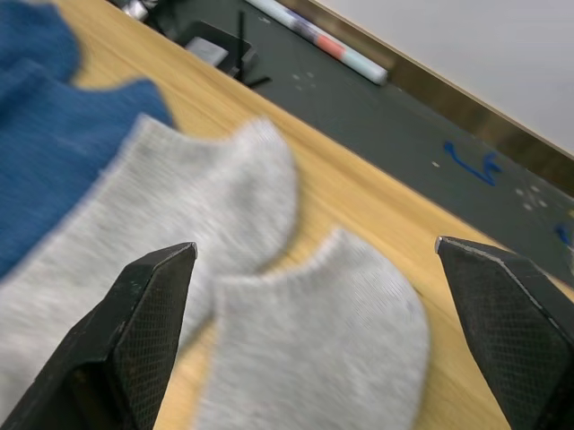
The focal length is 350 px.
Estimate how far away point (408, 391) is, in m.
0.160
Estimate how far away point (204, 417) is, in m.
0.152
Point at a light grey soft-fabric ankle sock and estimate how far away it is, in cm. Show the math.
Pixel: (321, 348)
Edge pixels: (218, 330), (428, 330)
Span in the image = 428 − 218 = 210 px
Physical span ≈ 10.3 cm
Distance from the camera = focal length × physical span ÷ span in the image = 350 × 10.3 ÷ 210 = 17.2 cm
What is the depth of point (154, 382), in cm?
7.2
